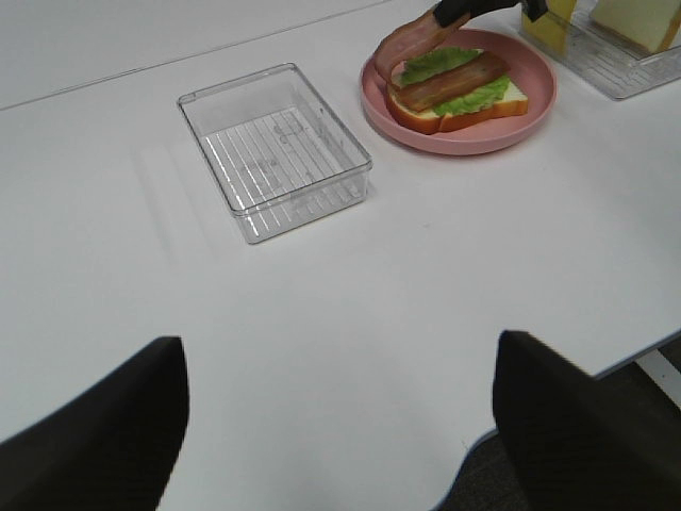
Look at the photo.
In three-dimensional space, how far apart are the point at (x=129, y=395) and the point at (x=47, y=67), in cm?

Straight line: 72.5 centimeters.

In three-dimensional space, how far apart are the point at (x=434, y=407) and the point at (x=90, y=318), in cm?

Straight line: 28.0 centimeters.

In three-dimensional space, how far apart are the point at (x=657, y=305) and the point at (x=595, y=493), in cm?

Straight line: 39.2 centimeters.

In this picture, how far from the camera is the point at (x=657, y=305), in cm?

It's 41.1 centimeters away.

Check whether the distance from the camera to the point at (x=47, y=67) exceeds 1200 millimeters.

no

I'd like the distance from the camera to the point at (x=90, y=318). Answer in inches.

Roughly 16.9 inches from the viewpoint.

